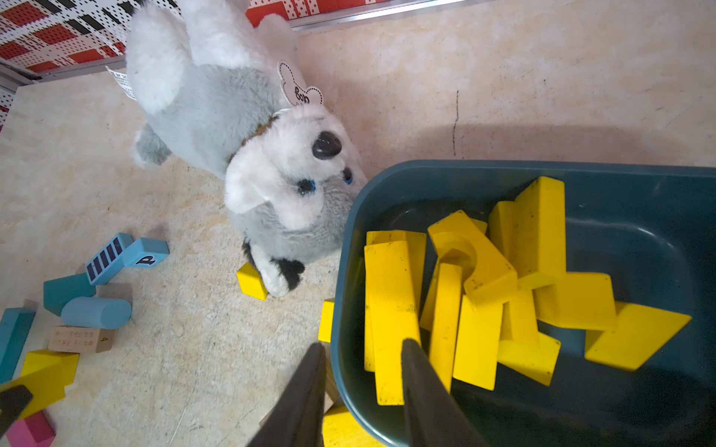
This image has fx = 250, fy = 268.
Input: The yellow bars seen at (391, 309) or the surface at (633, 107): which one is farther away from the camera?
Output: That would be the surface at (633, 107).
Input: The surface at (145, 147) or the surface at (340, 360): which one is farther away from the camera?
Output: That would be the surface at (145, 147).
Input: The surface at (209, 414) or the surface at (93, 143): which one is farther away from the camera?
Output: That would be the surface at (93, 143).
